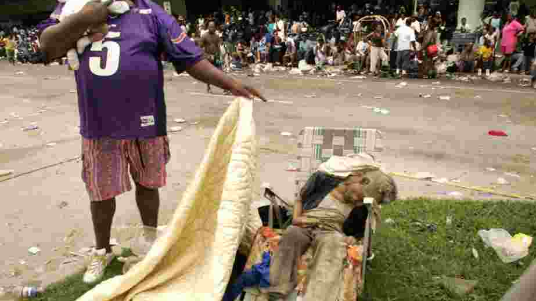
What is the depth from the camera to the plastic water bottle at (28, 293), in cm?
297.5
